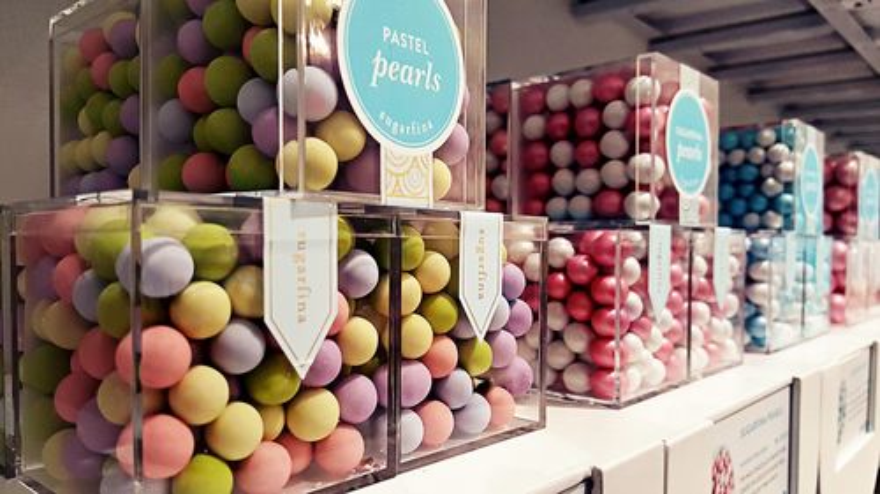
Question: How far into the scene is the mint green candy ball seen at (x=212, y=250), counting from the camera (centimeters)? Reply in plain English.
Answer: The mint green candy ball seen at (x=212, y=250) sits 22.6 cm from the camera.

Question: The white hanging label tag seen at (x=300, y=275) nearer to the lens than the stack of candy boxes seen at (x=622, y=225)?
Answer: Yes

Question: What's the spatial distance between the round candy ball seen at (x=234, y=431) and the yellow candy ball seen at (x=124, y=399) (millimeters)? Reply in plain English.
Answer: From the round candy ball seen at (x=234, y=431) to the yellow candy ball seen at (x=124, y=399) it is 22 mm.

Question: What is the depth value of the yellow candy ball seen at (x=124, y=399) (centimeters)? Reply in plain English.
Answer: The distance between the lens and the yellow candy ball seen at (x=124, y=399) is 21.9 cm.

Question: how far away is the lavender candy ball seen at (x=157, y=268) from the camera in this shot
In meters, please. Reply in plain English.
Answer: From the viewpoint of this photo, the lavender candy ball seen at (x=157, y=268) is 0.217 m away.

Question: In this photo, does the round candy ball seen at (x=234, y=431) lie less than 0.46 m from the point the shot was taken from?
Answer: Yes

